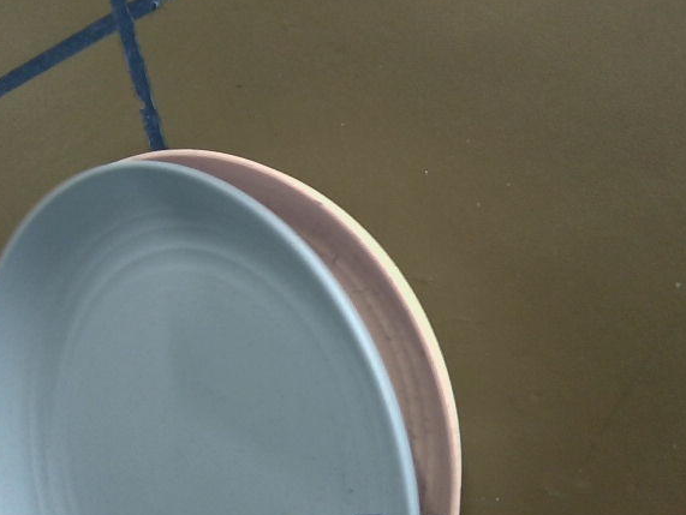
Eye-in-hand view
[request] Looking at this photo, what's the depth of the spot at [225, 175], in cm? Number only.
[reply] 21.5
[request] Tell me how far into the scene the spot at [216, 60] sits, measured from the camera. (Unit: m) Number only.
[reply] 0.246
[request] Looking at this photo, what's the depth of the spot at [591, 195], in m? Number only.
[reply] 0.194
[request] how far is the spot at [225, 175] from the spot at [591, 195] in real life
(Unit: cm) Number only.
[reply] 13.5
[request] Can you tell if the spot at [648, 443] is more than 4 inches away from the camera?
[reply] yes
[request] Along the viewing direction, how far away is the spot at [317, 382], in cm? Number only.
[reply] 18.9
